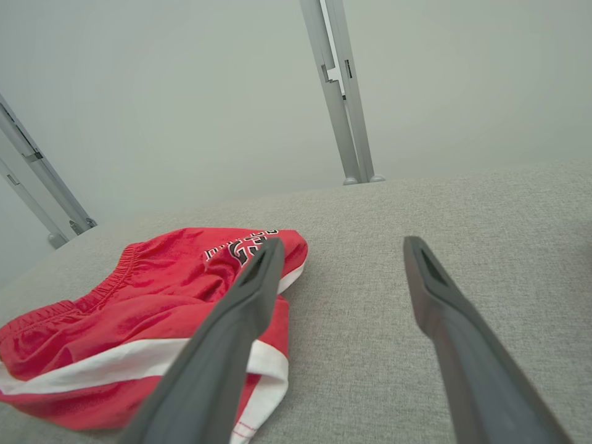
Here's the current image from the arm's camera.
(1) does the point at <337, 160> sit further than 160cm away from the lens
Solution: no
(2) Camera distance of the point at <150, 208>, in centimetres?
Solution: 106.4cm
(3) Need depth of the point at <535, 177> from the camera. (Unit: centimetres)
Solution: 31.0cm
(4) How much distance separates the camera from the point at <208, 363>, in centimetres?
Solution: 6.6cm
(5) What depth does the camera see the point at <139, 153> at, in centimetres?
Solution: 94.9cm
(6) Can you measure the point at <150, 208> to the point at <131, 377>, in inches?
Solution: 37.0in
